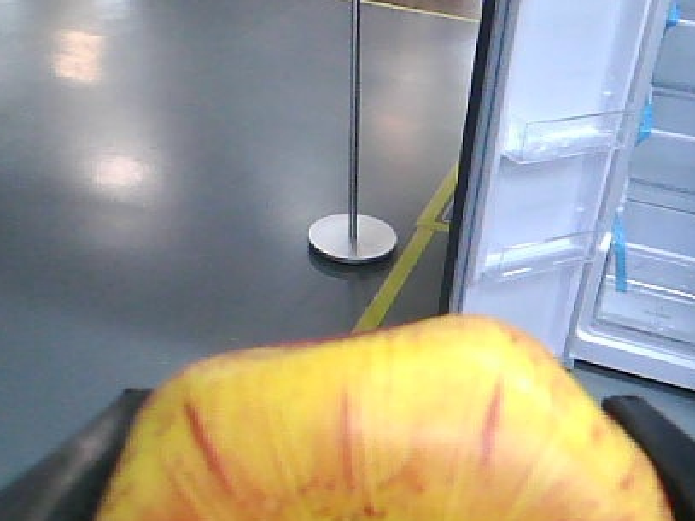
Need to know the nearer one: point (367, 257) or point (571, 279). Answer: Point (571, 279)
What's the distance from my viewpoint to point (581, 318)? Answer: About 6.7 feet
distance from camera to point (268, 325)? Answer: About 7.3 feet
